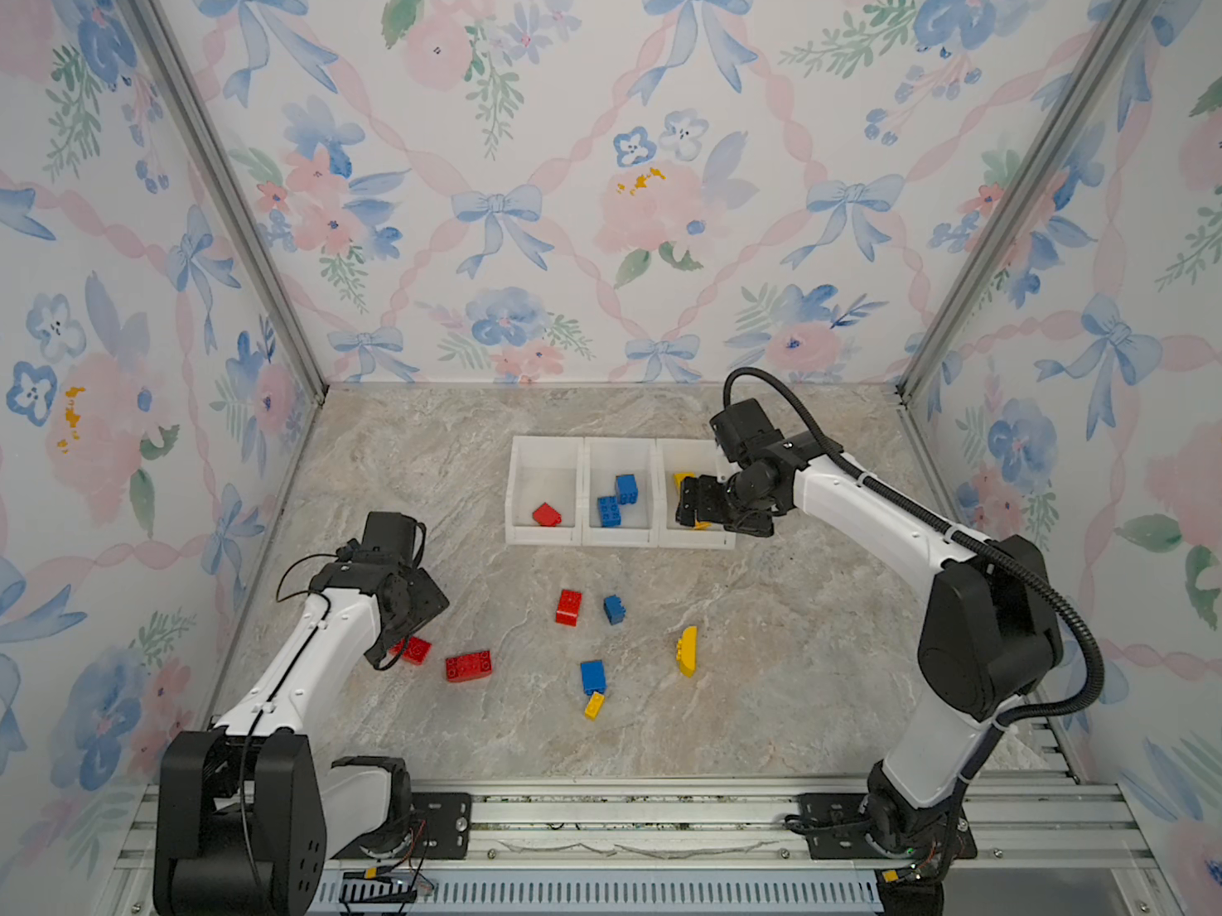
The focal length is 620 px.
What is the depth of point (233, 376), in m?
0.982
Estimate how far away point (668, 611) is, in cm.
94.0
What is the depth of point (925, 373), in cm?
119.4
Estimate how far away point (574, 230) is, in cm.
101.7
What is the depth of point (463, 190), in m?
0.961
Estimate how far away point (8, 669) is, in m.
0.584
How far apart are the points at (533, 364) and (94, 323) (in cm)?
70.7
